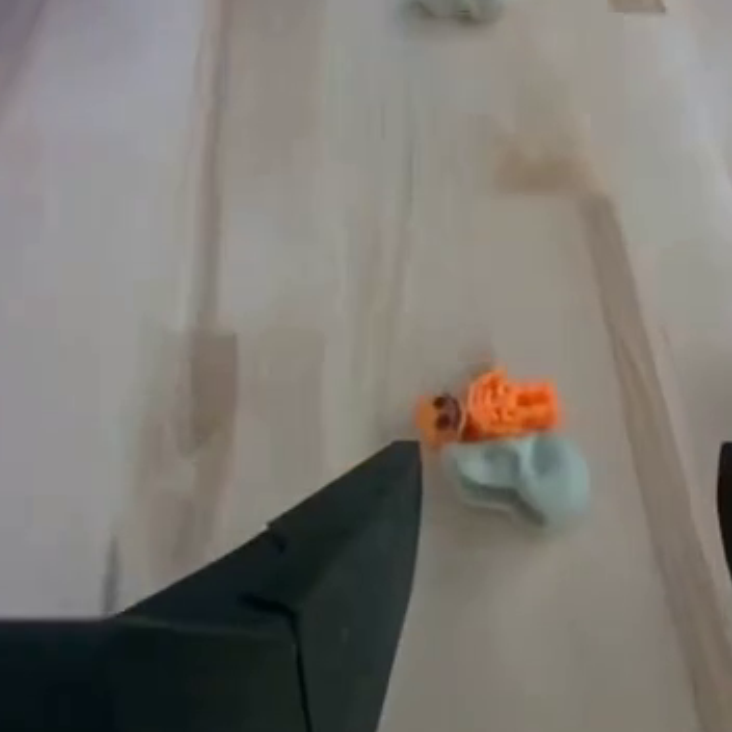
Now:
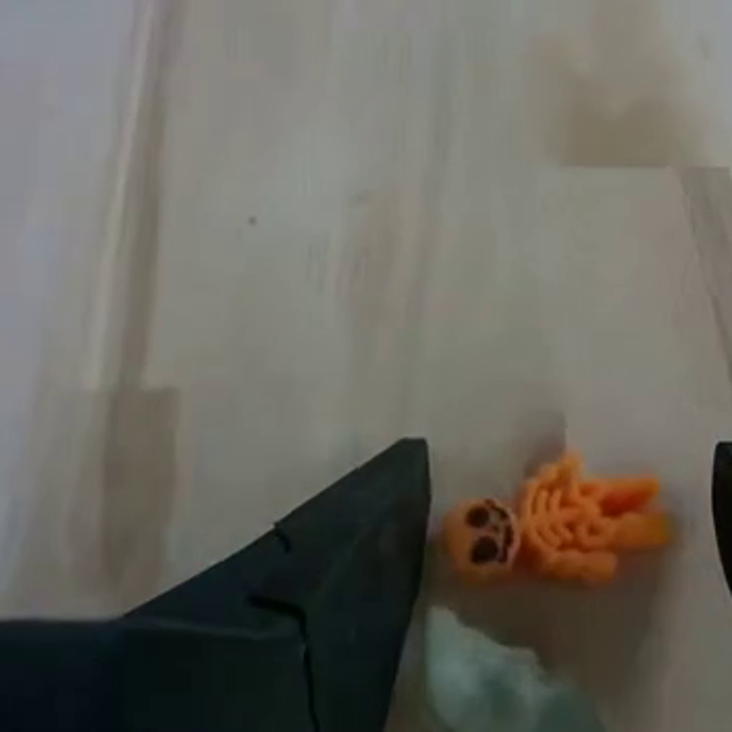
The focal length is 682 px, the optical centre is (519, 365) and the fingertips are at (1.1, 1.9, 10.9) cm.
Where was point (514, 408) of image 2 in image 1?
[462, 345]
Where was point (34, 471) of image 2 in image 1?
[146, 382]
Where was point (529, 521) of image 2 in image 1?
[471, 407]
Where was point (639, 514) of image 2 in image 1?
[540, 405]
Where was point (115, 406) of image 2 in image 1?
[196, 342]
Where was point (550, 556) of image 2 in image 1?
[485, 427]
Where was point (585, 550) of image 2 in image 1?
[506, 424]
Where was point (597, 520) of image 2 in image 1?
[514, 407]
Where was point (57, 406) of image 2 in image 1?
[155, 343]
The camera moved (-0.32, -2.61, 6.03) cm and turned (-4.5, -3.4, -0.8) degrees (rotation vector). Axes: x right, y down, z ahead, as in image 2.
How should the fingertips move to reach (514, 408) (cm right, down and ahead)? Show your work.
Match in image 1: (462, 345)
Lens distortion: small
With the camera's turn undone = (462, 345) rotated by (4.5, 3.4, 0.8) degrees = (503, 291)
Parallax in y = 291 − 408 = -117 px
Pixels from centre = 291 − 365 = -74 px
Depth = (focal length × move down − pixels from centre × move ahead) / parallax = (682 × (-2.61) − (-74) × 6.03) / (-117) = (-1780.02 − (-446.22)) / (-117) = -1333.8 / (-117) = 11.4 cm
Right of the camera = (x − centre x) × depth / focal length = (514 − 519) × 11.4 / 682 = -0.1 cm
Down from the camera = (y − centre y) × depth / focal length = (408 − 365) × 11.4 / 682 = 0.7 cm
From the fingertips = (right, down, depth) − fingertips = (-0.1, 0.7, 11.4) − (1.1, 1.9, 10.9) = (-1.2, -1.2, 0.5) cm
If I closed now, would that point be between the fingertips? maybe
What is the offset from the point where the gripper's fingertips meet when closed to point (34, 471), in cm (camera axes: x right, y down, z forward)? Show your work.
Match in image 1: (146, 382)
Lens distortion: small
With the camera's turn undone = (146, 382) rotated by (4.5, 3.4, 0.8) degrees = (197, 324)
Parallax in x = 197 − 34 = 163 px
Pixels from centre = 197 − 519 = -322 px
Depth = (focal length × move right − pixels from centre × move ahead) / parallax = (682 × (-0.32) − (-322) × 6.03) / 163 = (-218.24 − (-1941.66)) / 163 = 1723.42 / 163 = 10.6 cm
Right of the camera = (x − centre x) × depth / focal length = (34 − 519) × 10.6 / 682 = -7.5 cm
Down from the camera = (y − centre y) × depth / focal length = (471 − 365) × 10.6 / 682 = 1.6 cm
From the fingertips = (right, down, depth) − fingertips = (-7.5, 1.6, 10.6) − (1.1, 1.9, 10.9) = (-8.6, -0.3, -0.3) cm
If I closed now, would that point be between the fingertips? no
